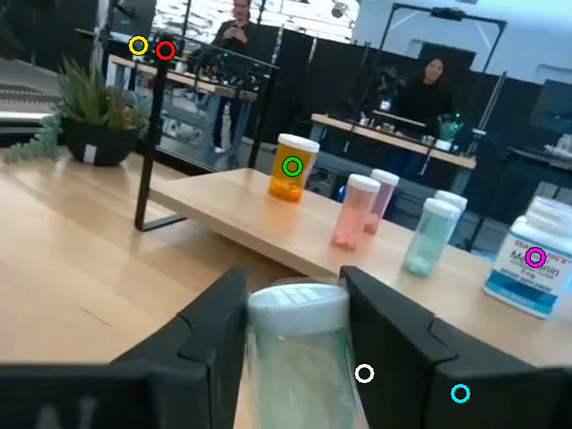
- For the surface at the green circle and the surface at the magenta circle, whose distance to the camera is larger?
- Probably the surface at the green circle.
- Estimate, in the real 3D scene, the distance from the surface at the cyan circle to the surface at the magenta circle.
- Roughly 30.8 cm in a straight line.
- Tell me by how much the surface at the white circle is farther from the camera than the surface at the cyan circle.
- 3.5 cm more distance.
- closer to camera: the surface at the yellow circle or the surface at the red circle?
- The surface at the red circle sits closer.
